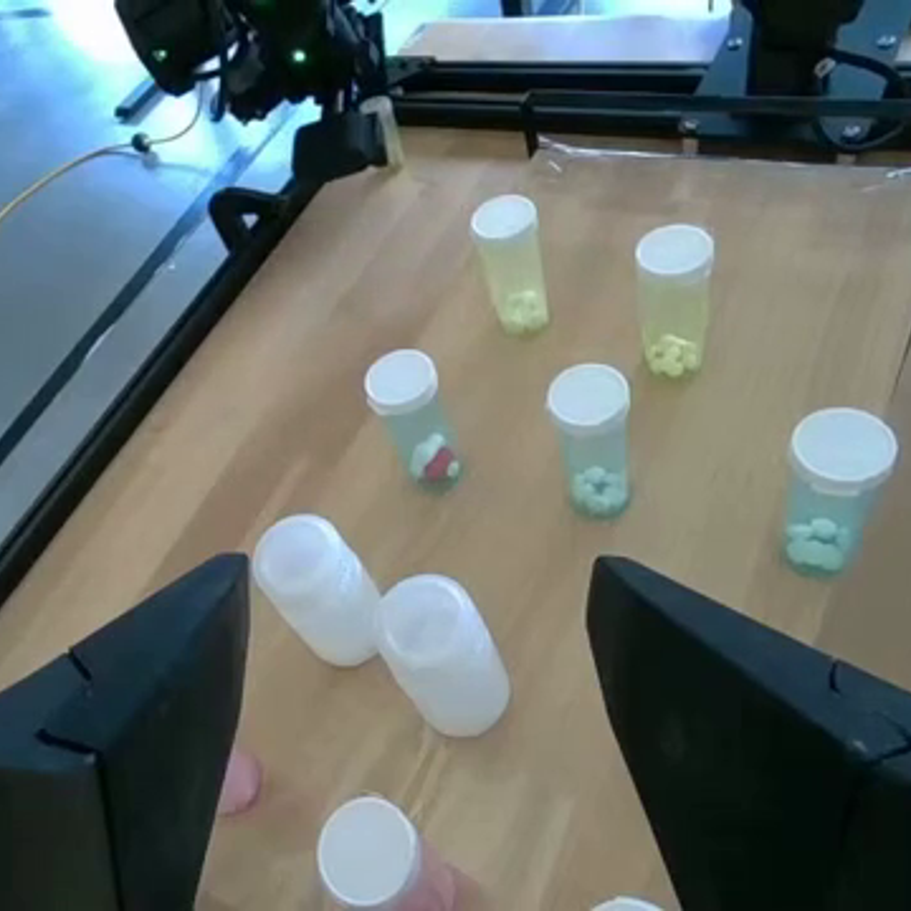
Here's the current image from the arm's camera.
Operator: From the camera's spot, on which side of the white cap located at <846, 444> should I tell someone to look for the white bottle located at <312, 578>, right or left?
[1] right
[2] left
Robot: 2
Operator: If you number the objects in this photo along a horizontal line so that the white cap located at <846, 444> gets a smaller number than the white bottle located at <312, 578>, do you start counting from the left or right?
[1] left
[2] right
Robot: 2
